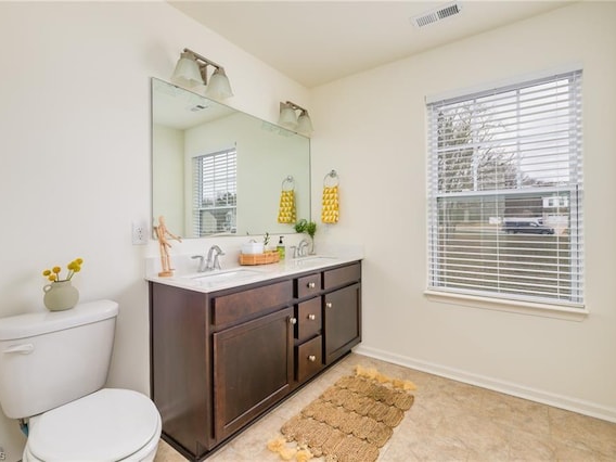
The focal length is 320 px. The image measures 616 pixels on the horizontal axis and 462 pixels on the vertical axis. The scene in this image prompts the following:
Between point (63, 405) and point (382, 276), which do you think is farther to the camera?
point (382, 276)

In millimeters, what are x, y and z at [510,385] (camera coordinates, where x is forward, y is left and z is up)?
(2176, -1361, -1041)

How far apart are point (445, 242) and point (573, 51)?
4.60ft

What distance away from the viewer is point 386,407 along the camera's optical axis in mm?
2002

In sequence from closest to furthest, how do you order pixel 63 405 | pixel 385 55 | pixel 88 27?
pixel 63 405, pixel 88 27, pixel 385 55

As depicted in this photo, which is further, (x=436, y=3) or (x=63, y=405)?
(x=436, y=3)

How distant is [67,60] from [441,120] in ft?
7.82

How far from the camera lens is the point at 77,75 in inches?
62.9

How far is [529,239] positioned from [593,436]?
3.70 feet

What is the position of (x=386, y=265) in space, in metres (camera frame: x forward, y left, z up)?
(2.70, -0.66, -0.29)

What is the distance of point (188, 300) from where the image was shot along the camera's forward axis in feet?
5.23

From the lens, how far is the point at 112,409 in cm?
129

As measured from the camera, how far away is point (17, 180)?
4.64 ft

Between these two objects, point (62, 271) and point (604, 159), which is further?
point (604, 159)

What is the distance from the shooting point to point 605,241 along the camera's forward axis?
189 cm

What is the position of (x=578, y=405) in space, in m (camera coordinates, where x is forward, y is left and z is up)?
(1.97, -1.64, -1.06)

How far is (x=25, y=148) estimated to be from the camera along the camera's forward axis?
1.44m

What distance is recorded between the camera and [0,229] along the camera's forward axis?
137 centimetres

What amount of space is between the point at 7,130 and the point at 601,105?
308cm

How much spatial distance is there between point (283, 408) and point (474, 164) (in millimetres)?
2112

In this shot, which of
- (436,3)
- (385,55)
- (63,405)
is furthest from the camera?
(385,55)

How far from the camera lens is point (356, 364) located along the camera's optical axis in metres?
2.61

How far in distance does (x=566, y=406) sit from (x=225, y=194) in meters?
2.60
